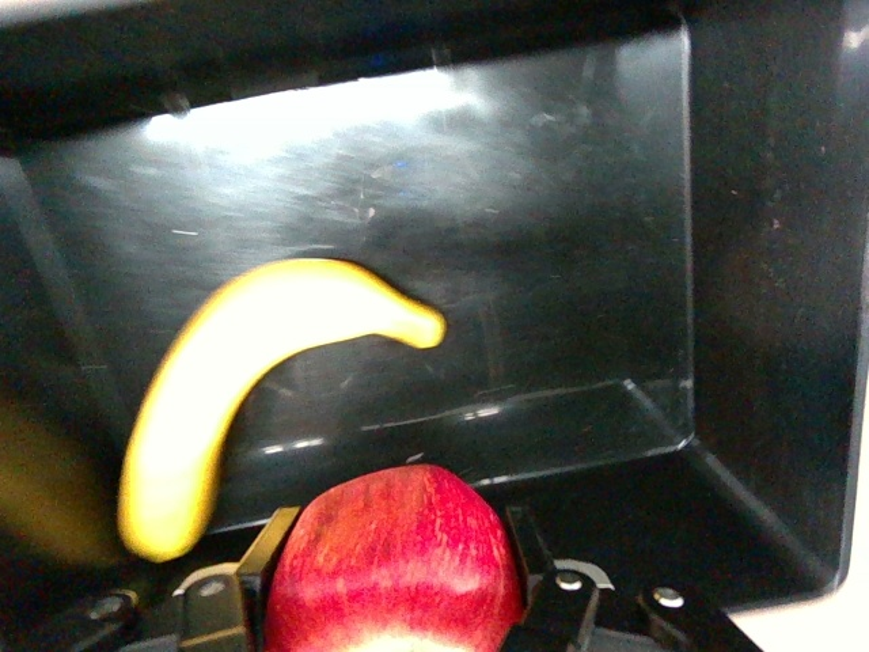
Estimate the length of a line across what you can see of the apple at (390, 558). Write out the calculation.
Physical size ≈ 5.5 cm
Opposite edges: (280, 558), (512, 558)
Size in the image = 512 − 280 = 232 px
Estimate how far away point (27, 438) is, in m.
0.22
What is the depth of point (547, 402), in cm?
27.7
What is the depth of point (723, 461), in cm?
27.1
